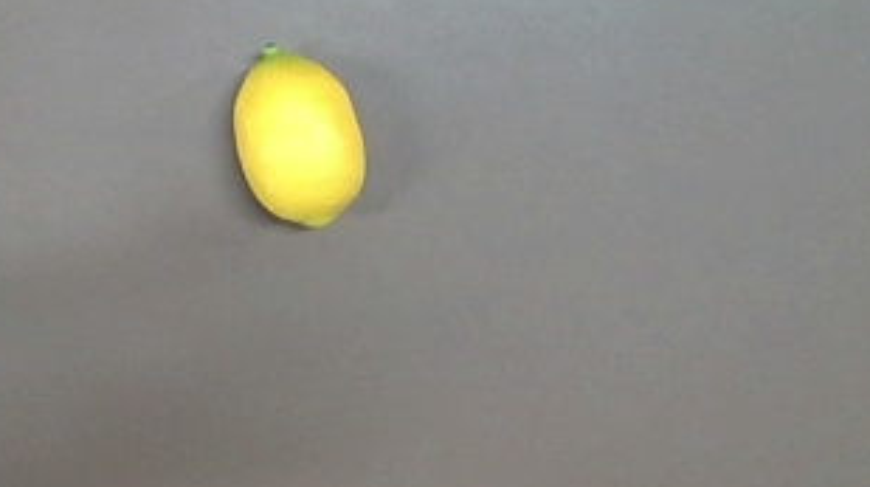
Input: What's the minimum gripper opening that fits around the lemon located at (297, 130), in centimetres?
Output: About 6.2 cm.
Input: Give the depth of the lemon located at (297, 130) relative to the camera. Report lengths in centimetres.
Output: About 52.4 cm.
